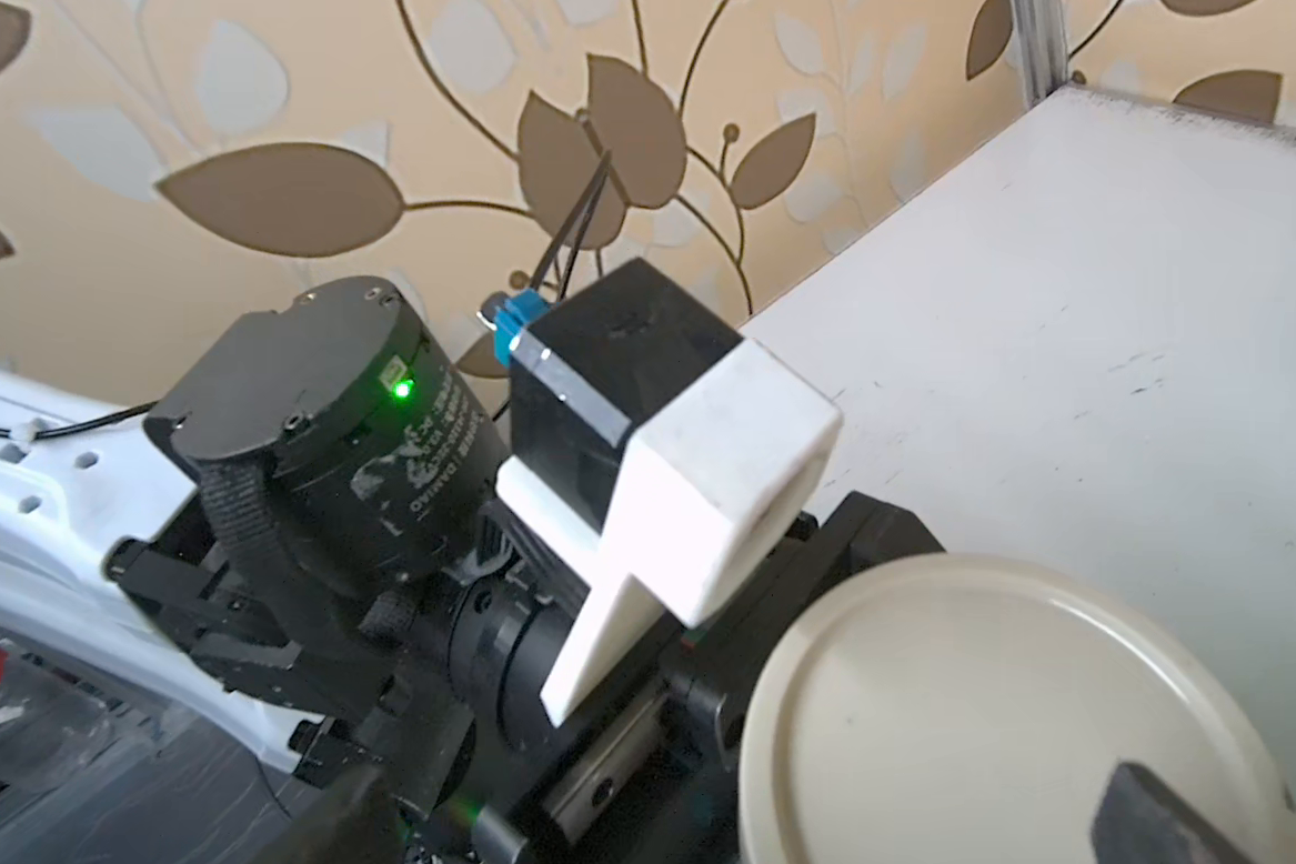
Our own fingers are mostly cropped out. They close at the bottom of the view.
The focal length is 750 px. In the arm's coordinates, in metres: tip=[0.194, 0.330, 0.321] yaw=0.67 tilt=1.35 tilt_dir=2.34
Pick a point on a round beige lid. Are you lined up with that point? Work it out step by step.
Round beige lid: pixel (956, 697)
Where the gripper would land if it went straight down: (774, 851)
Offset right in the picture ≈ 0.028 m
Offset up in the picture ≈ 0.021 m
Picture right, in the arm's axes = (cos(yaw), sin(yaw)) = (cos(0.67), sin(0.67)) = (0.784, 0.621)
Picture up, in the arm's axes = (-sin(yaw), cos(yaw)) = (-0.621, 0.784)
Move = offset right × picture right + offset up × picture up = 0.028 × (0.784, 0.621) + 0.021 × (-0.621, 0.784) = (0.009, 0.034) m
Goal = tip + move = (0.194, 0.330) + (0.009, 0.034) = (0.203, 0.364) m
Length of the move = √(0.009² + 0.034²) = 0.035 m
Lined up (within 0.02 m)? 0.035 ≥ 0.02, so no
